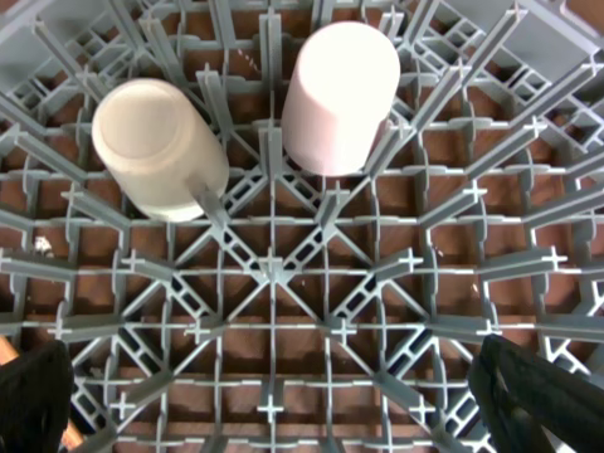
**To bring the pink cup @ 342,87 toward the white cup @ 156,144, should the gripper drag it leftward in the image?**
yes

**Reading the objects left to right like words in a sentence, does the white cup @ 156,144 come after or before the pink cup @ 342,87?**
before

